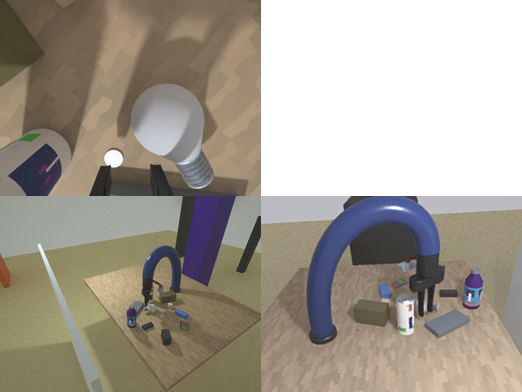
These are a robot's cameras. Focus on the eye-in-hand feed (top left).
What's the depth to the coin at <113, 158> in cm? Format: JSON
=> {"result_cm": 17.9}
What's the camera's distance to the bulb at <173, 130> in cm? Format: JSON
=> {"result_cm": 11.6}
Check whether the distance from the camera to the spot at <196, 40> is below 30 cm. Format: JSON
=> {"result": true}
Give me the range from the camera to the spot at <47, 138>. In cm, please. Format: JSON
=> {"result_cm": 15.7}
